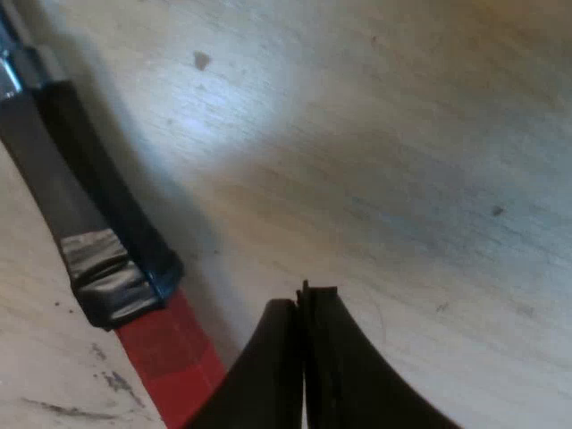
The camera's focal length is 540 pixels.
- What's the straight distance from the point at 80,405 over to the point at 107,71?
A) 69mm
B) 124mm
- B
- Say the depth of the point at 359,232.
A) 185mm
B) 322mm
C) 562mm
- A
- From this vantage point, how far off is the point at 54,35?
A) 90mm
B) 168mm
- B
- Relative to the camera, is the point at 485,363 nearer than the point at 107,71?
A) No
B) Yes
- A
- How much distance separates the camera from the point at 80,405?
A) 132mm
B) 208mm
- B
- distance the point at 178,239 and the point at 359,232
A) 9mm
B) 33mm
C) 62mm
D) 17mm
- C
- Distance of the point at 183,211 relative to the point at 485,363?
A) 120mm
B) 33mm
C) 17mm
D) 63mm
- A
